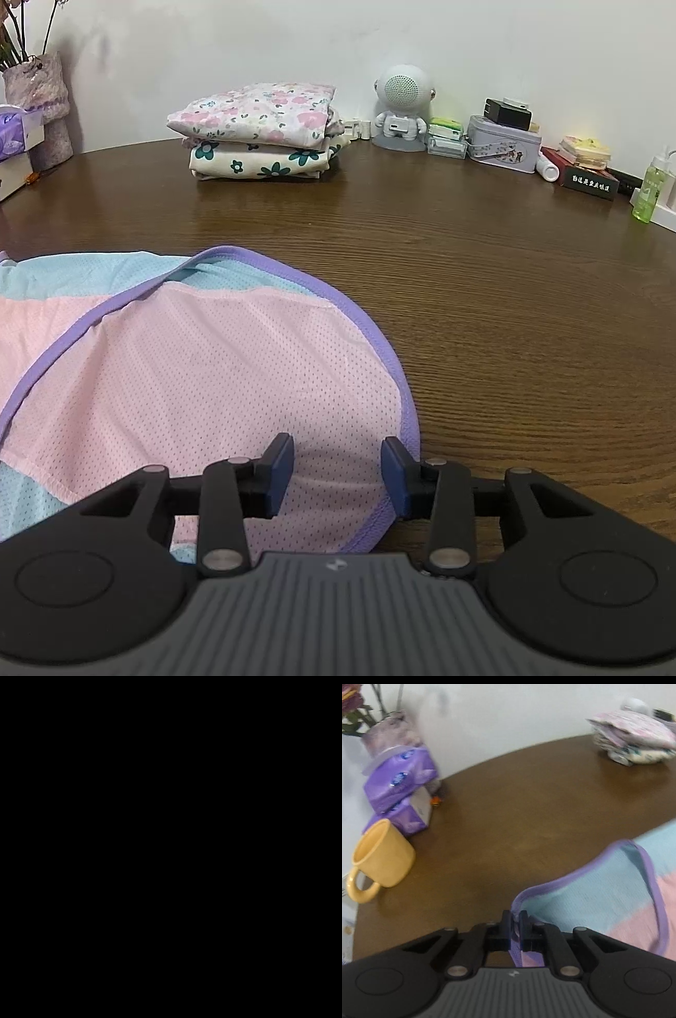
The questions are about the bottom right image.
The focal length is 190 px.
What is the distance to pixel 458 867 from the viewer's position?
25.9 centimetres

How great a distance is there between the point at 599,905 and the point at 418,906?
229 millimetres

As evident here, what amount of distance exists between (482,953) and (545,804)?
0.258 meters

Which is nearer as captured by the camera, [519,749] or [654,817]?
[654,817]

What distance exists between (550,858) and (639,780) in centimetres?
24.8

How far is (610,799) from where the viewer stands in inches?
10.35

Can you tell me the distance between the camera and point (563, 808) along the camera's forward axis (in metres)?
0.275

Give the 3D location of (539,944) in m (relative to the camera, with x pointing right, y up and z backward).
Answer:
(0.016, -0.050, -0.092)

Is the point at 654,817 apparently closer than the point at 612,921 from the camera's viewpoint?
No

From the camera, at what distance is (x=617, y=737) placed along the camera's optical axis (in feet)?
0.922

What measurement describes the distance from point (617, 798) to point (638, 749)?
15.1cm

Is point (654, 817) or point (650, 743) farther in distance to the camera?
point (650, 743)

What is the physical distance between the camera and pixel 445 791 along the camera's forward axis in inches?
17.02

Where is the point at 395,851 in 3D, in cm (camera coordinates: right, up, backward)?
(-17.8, 0.3, -26.5)

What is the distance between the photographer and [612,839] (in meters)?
0.215

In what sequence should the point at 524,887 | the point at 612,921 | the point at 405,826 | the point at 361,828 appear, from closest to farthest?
the point at 612,921 < the point at 524,887 < the point at 405,826 < the point at 361,828

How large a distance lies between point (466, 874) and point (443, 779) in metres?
0.367

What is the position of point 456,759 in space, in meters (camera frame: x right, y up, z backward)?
(-0.151, 0.265, -0.488)

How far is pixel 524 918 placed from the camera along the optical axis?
0.399 feet

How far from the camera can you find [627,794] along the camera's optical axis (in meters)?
0.261

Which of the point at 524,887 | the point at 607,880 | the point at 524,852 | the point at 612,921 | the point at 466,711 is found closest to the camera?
the point at 612,921

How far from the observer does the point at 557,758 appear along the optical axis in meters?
0.390
